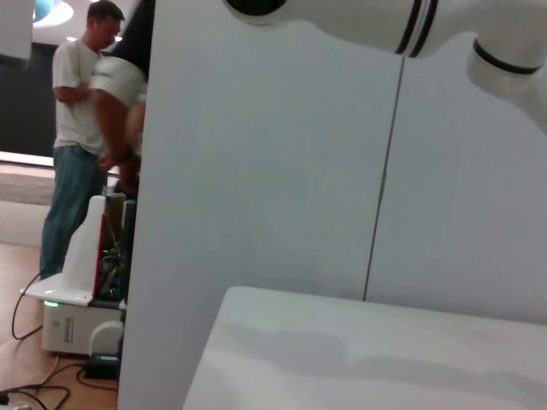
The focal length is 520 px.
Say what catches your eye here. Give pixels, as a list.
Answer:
- standing man (81,128)

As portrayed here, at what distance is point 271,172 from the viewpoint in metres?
0.732

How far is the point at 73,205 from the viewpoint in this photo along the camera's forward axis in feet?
7.354

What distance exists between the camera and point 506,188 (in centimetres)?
74.0

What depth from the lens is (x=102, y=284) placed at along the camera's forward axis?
2.066 meters

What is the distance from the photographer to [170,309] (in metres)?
0.761

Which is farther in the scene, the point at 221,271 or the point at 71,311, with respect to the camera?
the point at 71,311

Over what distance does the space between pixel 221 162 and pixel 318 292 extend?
23.4 cm

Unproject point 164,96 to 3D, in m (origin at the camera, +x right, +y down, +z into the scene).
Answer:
(-0.159, -0.153, 0.718)

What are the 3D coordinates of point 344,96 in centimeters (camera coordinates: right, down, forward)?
(9.1, -15.3, 72.0)

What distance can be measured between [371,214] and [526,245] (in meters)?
0.228

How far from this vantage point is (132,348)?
2.520 feet

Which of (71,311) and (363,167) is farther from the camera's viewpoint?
(71,311)

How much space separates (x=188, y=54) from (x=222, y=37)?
2.07 inches

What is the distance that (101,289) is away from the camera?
2.058 metres

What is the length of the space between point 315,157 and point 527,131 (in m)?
0.297

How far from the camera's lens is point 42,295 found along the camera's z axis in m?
1.950

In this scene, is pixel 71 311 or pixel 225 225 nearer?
pixel 225 225
